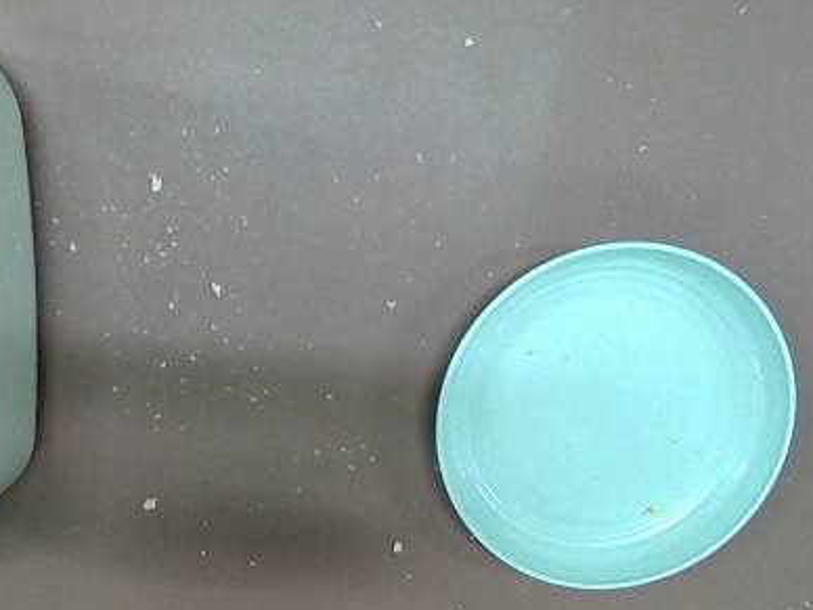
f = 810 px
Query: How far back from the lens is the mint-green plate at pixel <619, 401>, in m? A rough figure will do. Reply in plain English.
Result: In camera coordinates, the mint-green plate at pixel <619, 401> has a depth of 0.47m.
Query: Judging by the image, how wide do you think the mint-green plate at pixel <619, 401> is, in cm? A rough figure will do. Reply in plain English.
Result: The mint-green plate at pixel <619, 401> has a width of 20cm.
